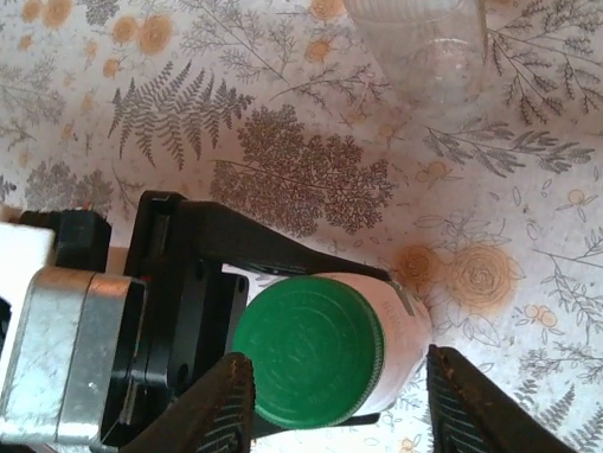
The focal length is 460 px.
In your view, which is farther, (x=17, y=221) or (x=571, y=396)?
(x=571, y=396)

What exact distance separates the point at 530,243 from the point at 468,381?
0.241m

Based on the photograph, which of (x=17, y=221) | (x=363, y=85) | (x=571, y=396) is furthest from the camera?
(x=363, y=85)

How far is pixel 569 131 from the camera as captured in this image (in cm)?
28.1

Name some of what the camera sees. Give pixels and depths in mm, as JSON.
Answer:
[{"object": "green cap", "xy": [308, 350], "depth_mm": 118}]

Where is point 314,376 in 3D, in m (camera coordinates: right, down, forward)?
(0.003, 0.038, 0.117)

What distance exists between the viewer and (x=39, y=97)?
496 millimetres

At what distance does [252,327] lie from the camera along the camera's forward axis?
125 mm

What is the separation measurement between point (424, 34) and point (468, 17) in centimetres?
2.3

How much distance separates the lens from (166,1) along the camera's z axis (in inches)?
17.31

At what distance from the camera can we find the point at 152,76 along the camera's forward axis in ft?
1.426

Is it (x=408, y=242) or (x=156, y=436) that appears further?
(x=408, y=242)

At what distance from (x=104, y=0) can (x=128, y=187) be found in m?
0.206

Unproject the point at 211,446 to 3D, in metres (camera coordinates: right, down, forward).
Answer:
(-0.013, 0.033, 0.070)

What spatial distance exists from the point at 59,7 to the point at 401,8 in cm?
44.8

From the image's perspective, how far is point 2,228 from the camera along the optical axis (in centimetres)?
12.4

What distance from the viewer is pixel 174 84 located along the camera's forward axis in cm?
42.2

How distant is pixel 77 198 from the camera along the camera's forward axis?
0.453 meters
